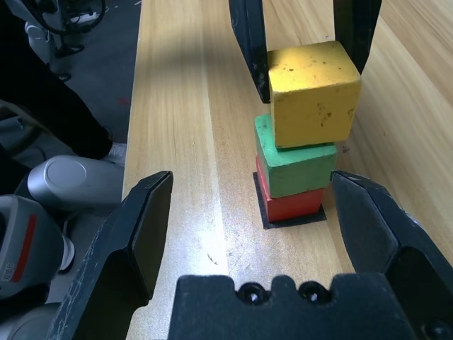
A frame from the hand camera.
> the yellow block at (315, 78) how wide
4.1 cm
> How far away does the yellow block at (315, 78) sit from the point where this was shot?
12.9 cm
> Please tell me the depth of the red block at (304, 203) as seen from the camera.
19.8 cm
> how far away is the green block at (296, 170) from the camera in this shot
16.4 cm
